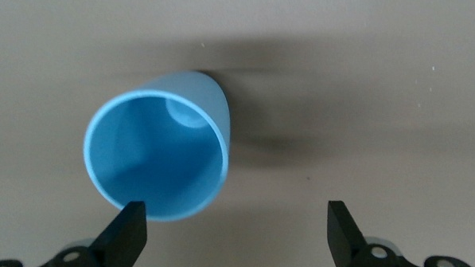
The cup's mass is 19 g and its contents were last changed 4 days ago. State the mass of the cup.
19 g
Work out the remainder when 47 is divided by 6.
5
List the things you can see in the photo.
A blue cup, two black gripper fingers, a pale surface
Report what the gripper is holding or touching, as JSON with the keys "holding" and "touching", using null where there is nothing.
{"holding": null, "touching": null}
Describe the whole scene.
A plain, light blue cup stands on a smooth greyish-beige surface, seen from above with its open top facing the camera. It looks empty, and soft shadows fall to its right. The two black fingers of a gripper reach in from the bottom edge of the photo.
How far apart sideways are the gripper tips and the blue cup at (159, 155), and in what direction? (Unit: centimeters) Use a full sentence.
With respect to the gripper tips, the lateral displacement of the blue cup at (159, 155) is 6.7 centimetres left.
